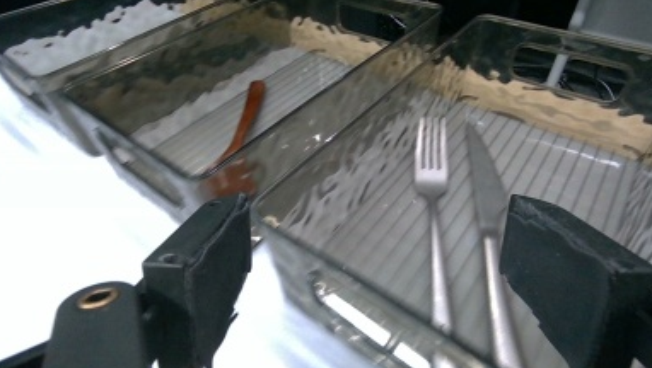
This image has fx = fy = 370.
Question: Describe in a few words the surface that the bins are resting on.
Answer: A bright white surface

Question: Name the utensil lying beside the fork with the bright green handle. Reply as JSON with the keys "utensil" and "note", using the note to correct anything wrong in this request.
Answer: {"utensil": "knife", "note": "The fork's handle is silver, not bright green."}

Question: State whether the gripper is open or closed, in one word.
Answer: Open

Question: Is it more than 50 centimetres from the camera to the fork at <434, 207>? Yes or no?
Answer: no

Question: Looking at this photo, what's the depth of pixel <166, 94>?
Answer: 32.4 centimetres

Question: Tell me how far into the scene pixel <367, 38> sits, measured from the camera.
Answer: 37.8 centimetres

